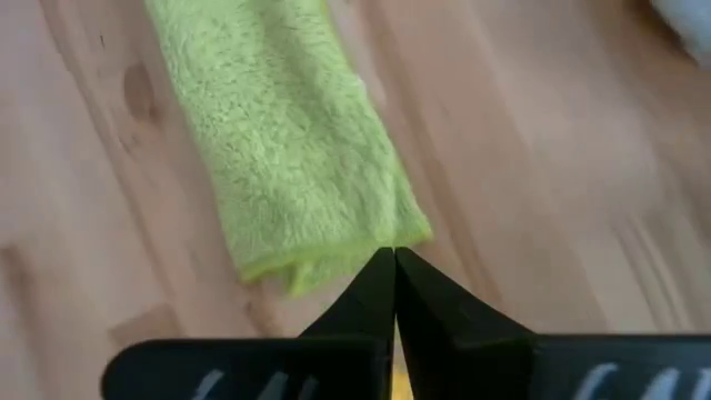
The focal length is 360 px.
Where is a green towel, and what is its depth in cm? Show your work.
Location: (317, 205)
Endpoints: (204, 157), (361, 84)
Span in the image = sqrt((361 - 204)**2 + (157 - 84)**2) = 173 px
Physical span ~ 8.0 cm
Depth = focal length * physical span / span in the image = 360 * 8.0 / 173 = 16.6 cm
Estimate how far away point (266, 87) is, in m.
0.164
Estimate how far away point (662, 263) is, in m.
0.140
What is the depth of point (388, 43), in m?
0.158
